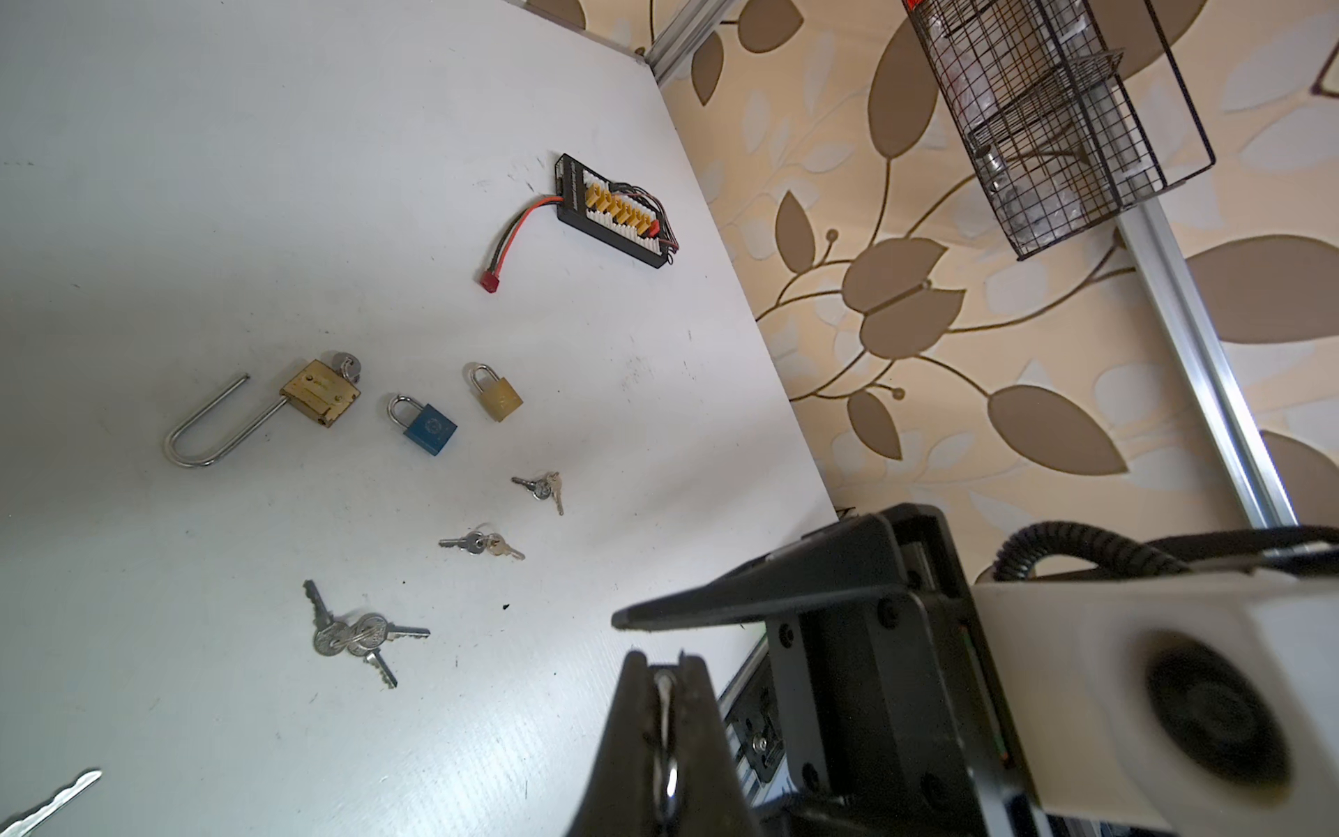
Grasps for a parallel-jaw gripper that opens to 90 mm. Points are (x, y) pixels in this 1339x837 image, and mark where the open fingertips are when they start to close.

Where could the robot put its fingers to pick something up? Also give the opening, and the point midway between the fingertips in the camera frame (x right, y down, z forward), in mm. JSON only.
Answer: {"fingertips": [[394, 451], [438, 398]], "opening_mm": 46, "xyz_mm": [-169, 4, 313]}

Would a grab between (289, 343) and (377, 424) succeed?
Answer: Yes

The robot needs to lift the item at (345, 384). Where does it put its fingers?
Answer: [[289, 354], [371, 414]]

